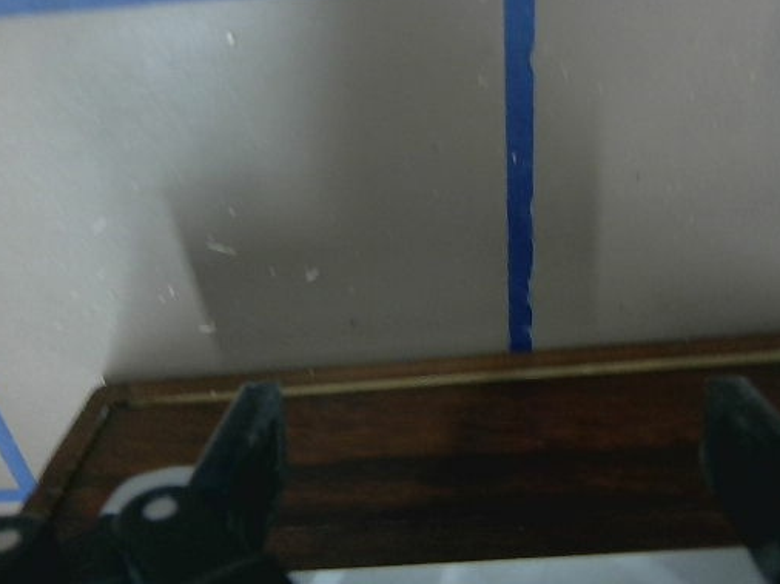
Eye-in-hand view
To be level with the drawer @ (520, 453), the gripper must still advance 3.4 inches.
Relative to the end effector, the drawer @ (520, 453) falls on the right.
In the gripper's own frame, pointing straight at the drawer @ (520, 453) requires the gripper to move down.
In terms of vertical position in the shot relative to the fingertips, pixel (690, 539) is further down.
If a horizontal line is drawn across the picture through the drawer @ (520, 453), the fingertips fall above it.
